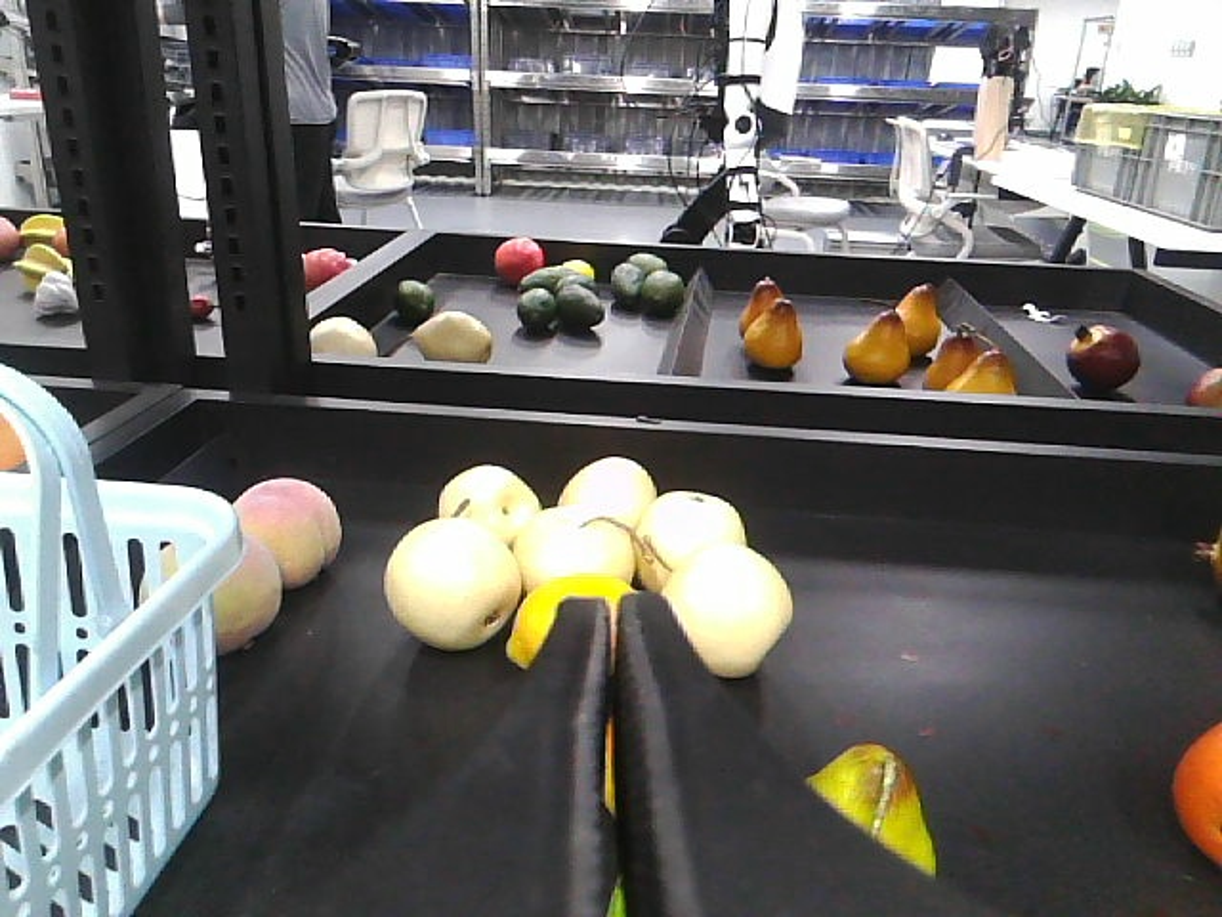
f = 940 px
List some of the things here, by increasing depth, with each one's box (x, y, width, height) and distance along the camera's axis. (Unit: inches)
white plastic basket: [0, 365, 242, 552]; 14.3 in
green yellow pear: [808, 743, 128, 132]; 15.5 in
orange fruit: [1172, 722, 50, 143]; 17.9 in
pale yellow round fruit: [661, 544, 131, 134]; 22.0 in
pale yellow round fruit: [384, 518, 137, 132]; 22.5 in
pale yellow round fruit: [514, 506, 120, 84]; 24.3 in
pale yellow round fruit: [636, 491, 111, 101]; 25.3 in
peach: [233, 478, 109, 110]; 25.6 in
pale yellow round fruit: [437, 464, 103, 80]; 26.6 in
pale yellow round fruit: [558, 457, 99, 70]; 27.3 in
green yellow pear: [945, 350, 73, 45]; 38.0 in
red apple: [1186, 367, 36, 42]; 38.9 in
red apple: [1067, 325, 73, 67]; 43.4 in
green yellow pear: [842, 309, 69, 75]; 43.9 in
green yellow pear: [895, 283, 48, 74]; 47.7 in
red apple: [495, 237, 51, 50]; 58.8 in

